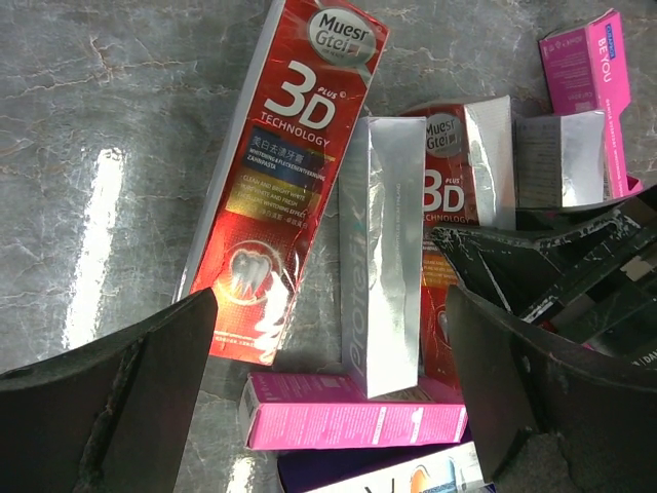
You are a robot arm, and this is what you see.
Estimate depth: the surface at 280,108.
=> 0.202 m
Which is more close to camera, the surface at 258,87 or the surface at 544,352?
=> the surface at 544,352
I'm trying to figure out if the surface at 447,451 or the surface at 297,178 is closer to the camera. Which?
=> the surface at 297,178
How much distance separates the camera from the surface at 346,468?
=> 0.273 m
Distance, the surface at 308,475 to the surface at 346,468?
=> 0.026 m
From where this photo was taken, how far away is the surface at 308,475?
=> 0.269 m
Straight-line distance, the surface at 297,178 to the surface at 544,352?
=> 0.155 m
